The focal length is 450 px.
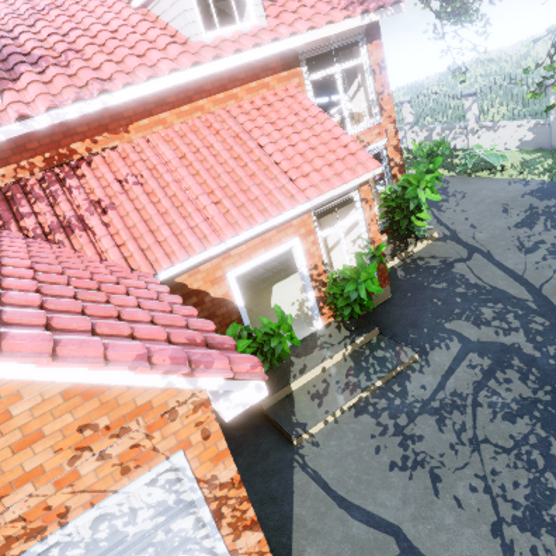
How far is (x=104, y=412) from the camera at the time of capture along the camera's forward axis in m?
3.90

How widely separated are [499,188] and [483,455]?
11.1m

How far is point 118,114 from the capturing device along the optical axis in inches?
345

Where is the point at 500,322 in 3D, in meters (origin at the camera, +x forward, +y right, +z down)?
(9.55, 4.39, 0.83)

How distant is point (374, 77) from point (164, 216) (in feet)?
24.3

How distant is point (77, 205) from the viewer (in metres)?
8.09

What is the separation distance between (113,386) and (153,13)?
976cm

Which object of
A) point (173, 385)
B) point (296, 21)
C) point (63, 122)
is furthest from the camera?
point (296, 21)

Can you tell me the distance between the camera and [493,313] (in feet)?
32.3

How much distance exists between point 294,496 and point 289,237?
4.65 meters

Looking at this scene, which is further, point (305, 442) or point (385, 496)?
point (305, 442)

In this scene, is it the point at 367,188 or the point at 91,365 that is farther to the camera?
the point at 367,188

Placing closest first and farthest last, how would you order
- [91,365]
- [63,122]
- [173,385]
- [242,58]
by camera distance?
[91,365]
[173,385]
[63,122]
[242,58]

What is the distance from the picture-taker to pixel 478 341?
9205 mm

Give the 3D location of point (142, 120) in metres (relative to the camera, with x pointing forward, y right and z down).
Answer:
(9.05, -2.88, -3.36)

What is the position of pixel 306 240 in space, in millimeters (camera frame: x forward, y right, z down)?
(9534, 569, -822)

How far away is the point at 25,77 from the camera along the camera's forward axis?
804 centimetres

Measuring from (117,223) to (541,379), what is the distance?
771cm

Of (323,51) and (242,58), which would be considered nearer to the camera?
(242,58)

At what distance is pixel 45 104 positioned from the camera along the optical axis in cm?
746

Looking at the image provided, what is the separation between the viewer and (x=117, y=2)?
10521 millimetres

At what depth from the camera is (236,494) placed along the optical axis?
4950 millimetres

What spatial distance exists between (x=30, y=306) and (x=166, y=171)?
17.0ft
